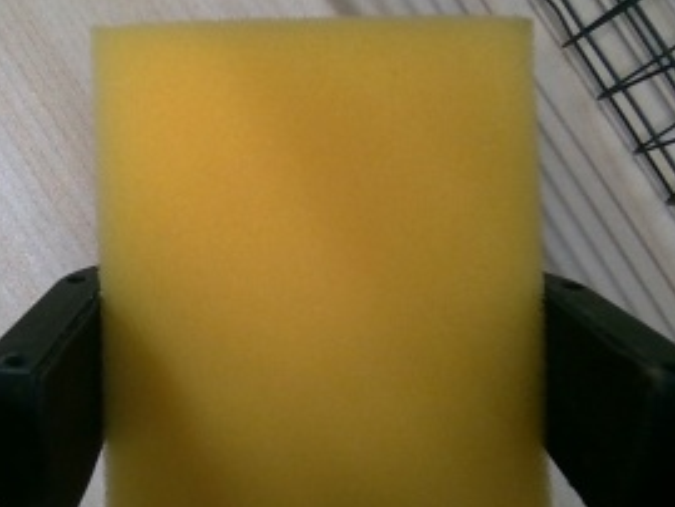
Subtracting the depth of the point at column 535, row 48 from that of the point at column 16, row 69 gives -0.8 inches.
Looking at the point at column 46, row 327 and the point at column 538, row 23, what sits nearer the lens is the point at column 46, row 327.
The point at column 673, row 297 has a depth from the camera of 5.1 inches.
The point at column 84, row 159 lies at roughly 4.2 inches from the camera.
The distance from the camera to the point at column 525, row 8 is 5.0 inches.
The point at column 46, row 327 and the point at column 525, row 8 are 4.6 inches apart.
